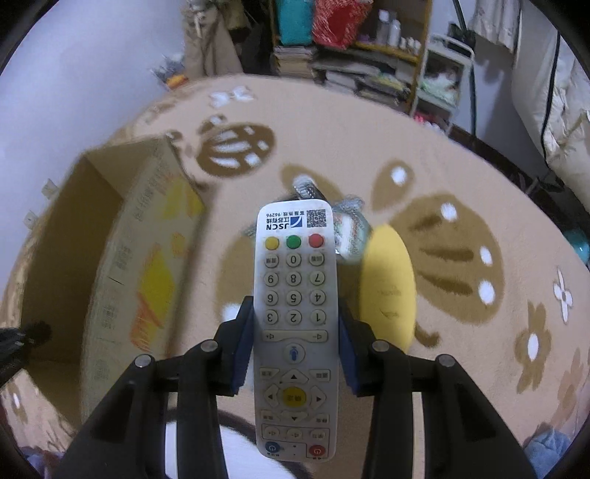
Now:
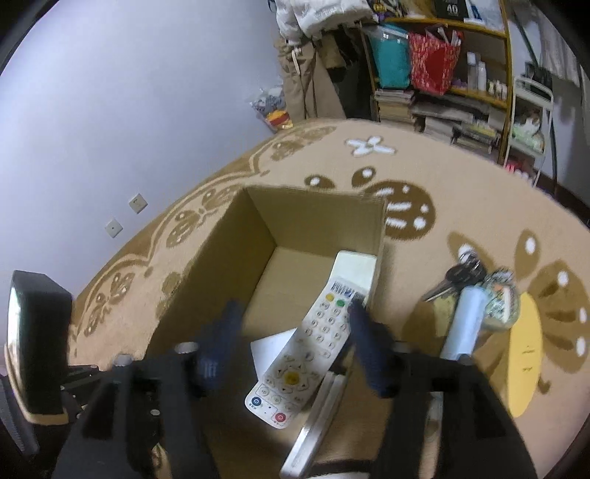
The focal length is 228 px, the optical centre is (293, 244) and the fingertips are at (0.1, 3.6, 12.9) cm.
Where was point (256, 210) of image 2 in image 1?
[98, 172]
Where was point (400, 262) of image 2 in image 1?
[224, 200]
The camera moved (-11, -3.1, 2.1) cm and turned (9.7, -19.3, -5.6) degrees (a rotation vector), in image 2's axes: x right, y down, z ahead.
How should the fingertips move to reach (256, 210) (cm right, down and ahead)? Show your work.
In image 1: (98, 172)
Lens distortion: too large to triangulate
Estimated depth ≈ 24.2 cm
Right of the camera = (x - centre x) · depth / focal length = (256 - 293) · 24.2 / 228 = -3.9 cm
Down from the camera = (y - centre y) · depth / focal length = (210 - 244) · 24.2 / 228 = -3.6 cm
Offset = (right, down, depth) - fingertips = (-3.9, -3.6, 24.2) - (0.1, 3.6, 12.9) = (-4.0, -7.2, 11.3) cm
Between the fingers? no
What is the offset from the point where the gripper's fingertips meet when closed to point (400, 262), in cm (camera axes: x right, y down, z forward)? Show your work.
In image 1: (224, 200)
Lens distortion: too large to triangulate
Estimated depth ≈ 23.8 cm
Right of the camera ≈ 12.1 cm
Down from the camera ≈ 2.0 cm
Offset = (right, down, depth) - fingertips = (12.1, 2.0, 23.8) - (0.1, 3.6, 12.9) = (12.0, -1.6, 10.9) cm
Between the fingers? no
